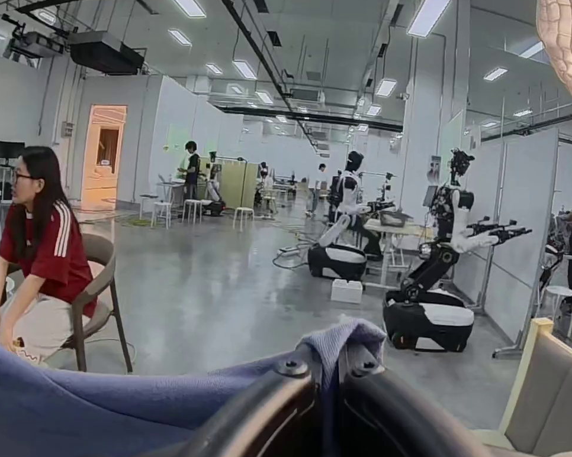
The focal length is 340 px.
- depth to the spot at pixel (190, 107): 7.0 meters
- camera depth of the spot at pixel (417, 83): 5.1 meters
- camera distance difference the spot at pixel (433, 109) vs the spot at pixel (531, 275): 3.1 meters
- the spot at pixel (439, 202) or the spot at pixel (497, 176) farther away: The spot at pixel (497, 176)
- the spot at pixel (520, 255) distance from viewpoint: 2.3 meters
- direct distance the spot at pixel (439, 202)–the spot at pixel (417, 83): 3.9 meters
